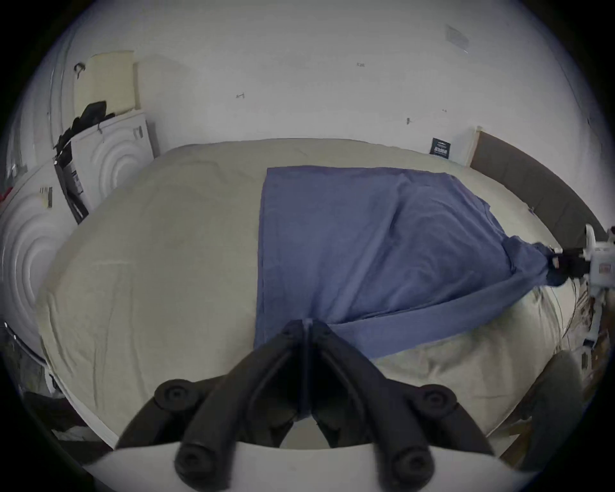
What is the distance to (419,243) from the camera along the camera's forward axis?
0.247 meters

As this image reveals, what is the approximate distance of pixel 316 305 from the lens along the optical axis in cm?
18.3

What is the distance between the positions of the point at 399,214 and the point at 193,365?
0.362m

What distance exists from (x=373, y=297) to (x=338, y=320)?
49mm

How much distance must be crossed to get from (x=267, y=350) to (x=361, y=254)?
0.181 metres

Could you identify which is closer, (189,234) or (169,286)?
(169,286)

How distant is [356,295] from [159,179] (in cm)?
63.7

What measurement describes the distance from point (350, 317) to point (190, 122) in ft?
4.090

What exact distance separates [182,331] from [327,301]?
160mm

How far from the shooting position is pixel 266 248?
233mm

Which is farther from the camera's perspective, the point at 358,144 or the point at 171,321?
the point at 358,144

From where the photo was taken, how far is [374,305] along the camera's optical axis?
182 mm

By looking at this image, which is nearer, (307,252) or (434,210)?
(307,252)

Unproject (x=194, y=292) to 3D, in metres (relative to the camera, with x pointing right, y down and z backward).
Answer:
(-0.132, 0.053, -0.181)

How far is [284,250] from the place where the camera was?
0.231 m

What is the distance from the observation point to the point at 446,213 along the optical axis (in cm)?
30.2

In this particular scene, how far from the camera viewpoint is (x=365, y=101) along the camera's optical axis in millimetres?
754

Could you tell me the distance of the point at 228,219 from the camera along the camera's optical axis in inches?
10.82

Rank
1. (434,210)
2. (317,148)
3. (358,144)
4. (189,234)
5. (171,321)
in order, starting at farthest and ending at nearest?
(358,144) → (317,148) → (434,210) → (189,234) → (171,321)

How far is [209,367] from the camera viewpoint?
12.6cm

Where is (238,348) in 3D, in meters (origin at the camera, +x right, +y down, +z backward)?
(-0.064, 0.094, -0.143)

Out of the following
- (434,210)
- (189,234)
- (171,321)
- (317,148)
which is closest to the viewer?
(171,321)

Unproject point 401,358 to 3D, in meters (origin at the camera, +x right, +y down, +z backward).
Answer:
(0.094, 0.112, -0.144)
